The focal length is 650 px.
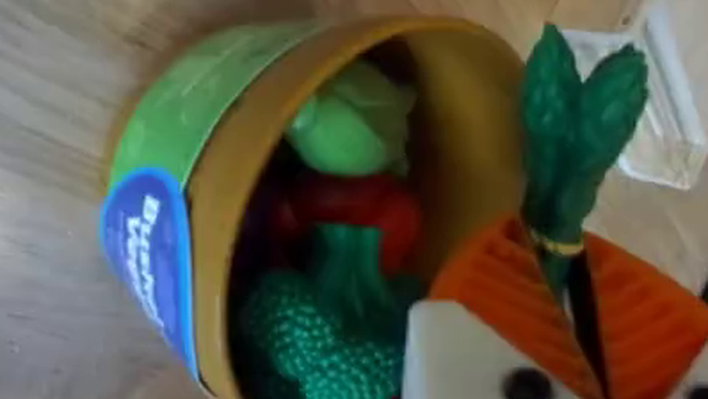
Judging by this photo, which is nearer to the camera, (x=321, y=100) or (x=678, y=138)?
(x=321, y=100)

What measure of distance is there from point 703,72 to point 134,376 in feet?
1.348

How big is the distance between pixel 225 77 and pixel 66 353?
0.399 ft

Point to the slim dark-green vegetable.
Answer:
(579,123)

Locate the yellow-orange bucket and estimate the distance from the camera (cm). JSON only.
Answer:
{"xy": [233, 193], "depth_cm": 14.8}

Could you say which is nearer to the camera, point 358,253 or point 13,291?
point 358,253

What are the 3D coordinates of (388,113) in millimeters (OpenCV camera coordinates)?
(11, -26, 197)

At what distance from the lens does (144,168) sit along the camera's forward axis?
0.599ft

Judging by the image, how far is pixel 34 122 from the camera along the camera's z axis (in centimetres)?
21.2

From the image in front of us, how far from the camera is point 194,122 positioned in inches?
6.80

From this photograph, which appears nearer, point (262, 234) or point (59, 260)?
point (262, 234)

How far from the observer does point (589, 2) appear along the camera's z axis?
15.37 inches

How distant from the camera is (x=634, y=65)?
5.97 inches

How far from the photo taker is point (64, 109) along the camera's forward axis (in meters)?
0.218

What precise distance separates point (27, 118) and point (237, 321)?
96 millimetres

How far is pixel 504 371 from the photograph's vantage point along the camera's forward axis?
116 millimetres

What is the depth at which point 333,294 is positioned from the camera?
183 millimetres

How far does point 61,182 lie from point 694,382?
195 millimetres

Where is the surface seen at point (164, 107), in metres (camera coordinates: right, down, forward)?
(-0.054, -0.026, 0.193)
